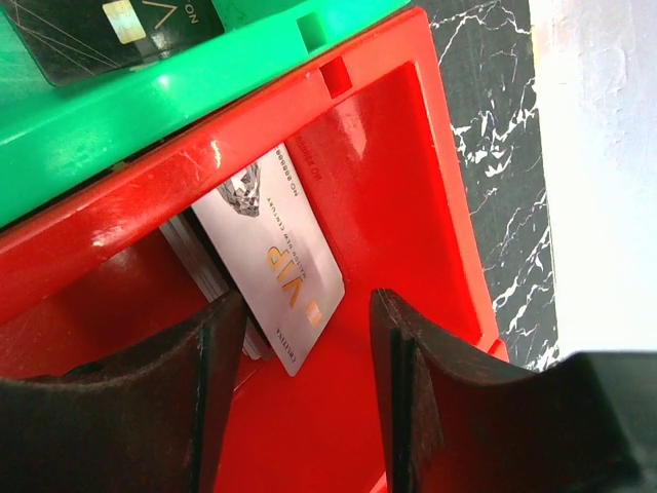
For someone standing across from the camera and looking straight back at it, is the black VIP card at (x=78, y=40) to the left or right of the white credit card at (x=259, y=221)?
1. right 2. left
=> 1
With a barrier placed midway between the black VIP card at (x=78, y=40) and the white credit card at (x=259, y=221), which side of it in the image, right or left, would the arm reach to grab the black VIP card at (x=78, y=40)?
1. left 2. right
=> 1
